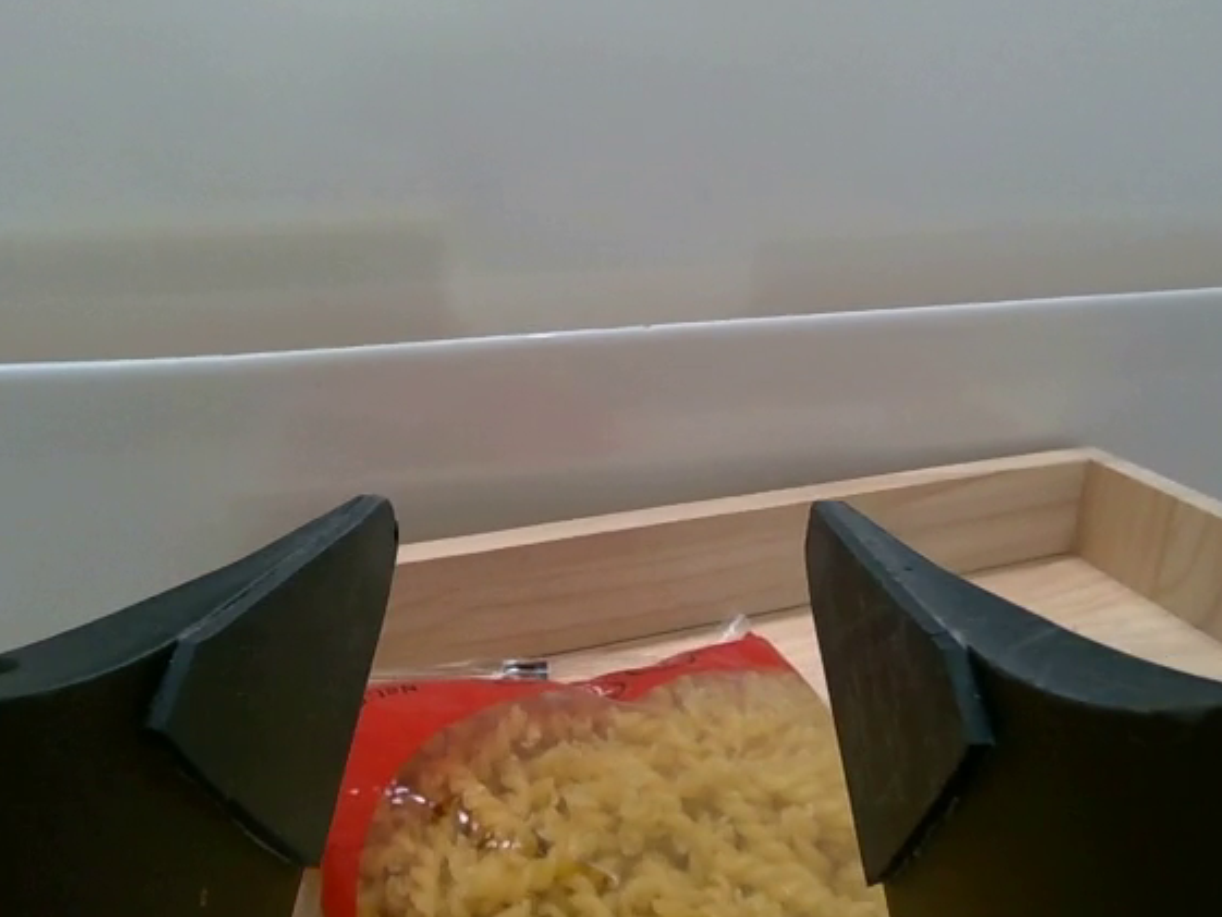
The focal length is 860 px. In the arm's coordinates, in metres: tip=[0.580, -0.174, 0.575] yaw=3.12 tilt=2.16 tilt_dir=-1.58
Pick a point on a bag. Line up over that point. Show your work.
Bag: at (600, 817)
Going straight down, the gripper lands at: (590, 896)
Gap right in the picture ~ 0.002 m
Gap up in the picture ~ 0.020 m
Picture right, in the arm's axes = (cos(yaw), sin(yaw)) = (cos(3.12), sin(3.12)) = (-1.000, 0.022)
Picture up, in the arm's axes = (-sin(yaw), cos(yaw)) = (-0.022, -1.000)
Move = gap right * picture right + gap up * picture up = 0.002 * (-1.000, 0.022) + 0.020 * (-0.022, -1.000) = (-0.002, -0.020) m
Goal = tip + move = (0.580, -0.174) + (-0.002, -0.020) = (0.578, -0.194) m
Distance to move = sqrt((-0.002)**2 + (-0.020)**2) = 0.02010 m
Lined up before the move (within 0.02 m)? 0.02010 >= 0.02, so no
